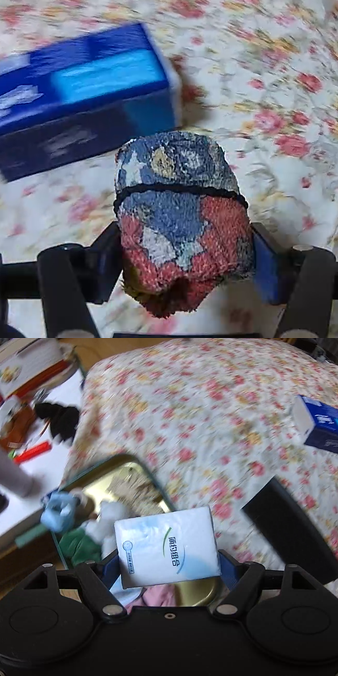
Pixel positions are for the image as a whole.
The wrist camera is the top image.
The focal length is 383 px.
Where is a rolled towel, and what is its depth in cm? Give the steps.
Location: (184, 215)
Edge pixels: (120, 231), (247, 212)
Size in the image = √((247 − 120)² + (231 − 212)²) = 128 px
Real size ≈ 4.3 cm
Distance from the camera = focal length × real size / size in the image = 383 × 4.3 / 128 = 12.9 cm
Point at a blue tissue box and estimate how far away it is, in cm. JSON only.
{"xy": [77, 97], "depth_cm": 25.6}
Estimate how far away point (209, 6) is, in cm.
43.7
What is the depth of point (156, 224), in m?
0.120
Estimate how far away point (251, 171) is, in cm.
27.6
